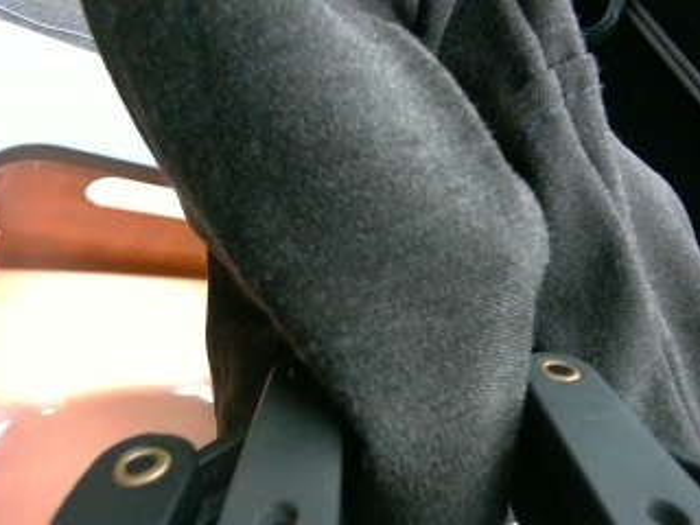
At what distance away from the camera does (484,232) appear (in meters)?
0.07

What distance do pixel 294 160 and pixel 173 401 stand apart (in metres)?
0.27

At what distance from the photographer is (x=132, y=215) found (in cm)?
28.4

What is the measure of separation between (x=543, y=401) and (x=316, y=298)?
35mm

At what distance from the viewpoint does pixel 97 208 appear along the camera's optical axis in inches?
10.57

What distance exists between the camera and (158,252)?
0.32m

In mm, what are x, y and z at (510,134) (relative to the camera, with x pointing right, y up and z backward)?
(31, 25, -91)

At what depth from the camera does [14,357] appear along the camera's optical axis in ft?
0.83

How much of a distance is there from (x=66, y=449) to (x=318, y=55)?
0.26m

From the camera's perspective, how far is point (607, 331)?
0.303 ft

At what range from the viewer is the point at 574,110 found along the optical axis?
96 millimetres

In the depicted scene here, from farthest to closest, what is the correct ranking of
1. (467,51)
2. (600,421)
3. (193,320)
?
(193,320), (467,51), (600,421)

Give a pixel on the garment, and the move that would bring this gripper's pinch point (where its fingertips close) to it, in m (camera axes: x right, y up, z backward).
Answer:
(383, 252), offset (-0.009, 0.009, 0.050)

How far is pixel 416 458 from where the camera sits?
0.06m

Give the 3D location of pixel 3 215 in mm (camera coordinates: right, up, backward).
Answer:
(-178, 24, -248)

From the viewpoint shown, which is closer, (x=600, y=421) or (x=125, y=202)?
(x=600, y=421)

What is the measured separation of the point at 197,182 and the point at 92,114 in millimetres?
364

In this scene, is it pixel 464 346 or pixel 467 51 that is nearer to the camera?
pixel 464 346
